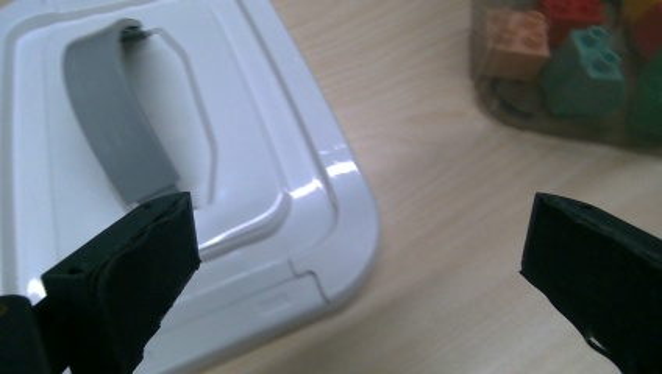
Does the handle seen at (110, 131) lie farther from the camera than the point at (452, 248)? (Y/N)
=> N
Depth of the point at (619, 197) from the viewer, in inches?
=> 6.8
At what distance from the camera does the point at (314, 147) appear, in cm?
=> 16.6
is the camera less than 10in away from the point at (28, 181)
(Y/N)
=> Y
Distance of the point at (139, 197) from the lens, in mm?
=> 137
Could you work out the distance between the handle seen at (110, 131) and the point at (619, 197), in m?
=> 0.240
